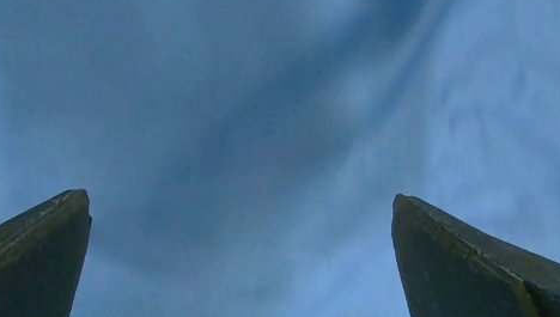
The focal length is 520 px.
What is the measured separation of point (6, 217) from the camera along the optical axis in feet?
0.664

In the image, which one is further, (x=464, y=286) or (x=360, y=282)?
(x=360, y=282)

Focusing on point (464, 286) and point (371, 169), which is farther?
point (371, 169)

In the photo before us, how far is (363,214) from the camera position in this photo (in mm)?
194

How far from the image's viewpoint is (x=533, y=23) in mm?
170

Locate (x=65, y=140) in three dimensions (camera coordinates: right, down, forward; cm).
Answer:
(-8.1, -0.7, 19.1)

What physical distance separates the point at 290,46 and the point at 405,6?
40mm

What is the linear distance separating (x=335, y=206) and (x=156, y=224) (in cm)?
6.9

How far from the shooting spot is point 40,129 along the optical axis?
190 mm

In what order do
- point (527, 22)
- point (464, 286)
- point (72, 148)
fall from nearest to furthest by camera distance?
point (464, 286) → point (527, 22) → point (72, 148)

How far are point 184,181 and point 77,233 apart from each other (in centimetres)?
6.0

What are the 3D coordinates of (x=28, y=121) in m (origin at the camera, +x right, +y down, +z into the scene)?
(-0.095, -0.014, 0.189)

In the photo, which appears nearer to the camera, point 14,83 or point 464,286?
point 464,286

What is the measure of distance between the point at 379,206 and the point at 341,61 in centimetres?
5.5

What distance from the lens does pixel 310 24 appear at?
173 mm

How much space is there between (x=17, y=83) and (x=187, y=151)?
2.69 inches

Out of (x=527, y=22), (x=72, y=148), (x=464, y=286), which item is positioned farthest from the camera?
(x=72, y=148)

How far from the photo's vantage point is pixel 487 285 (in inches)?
3.71

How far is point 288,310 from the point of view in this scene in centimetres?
20.8

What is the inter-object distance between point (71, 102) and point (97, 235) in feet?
0.177

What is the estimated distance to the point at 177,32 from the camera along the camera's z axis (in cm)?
17.6

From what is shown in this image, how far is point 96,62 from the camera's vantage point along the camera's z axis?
7.12 inches

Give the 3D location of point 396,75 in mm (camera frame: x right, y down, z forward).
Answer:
(39, -28, 177)
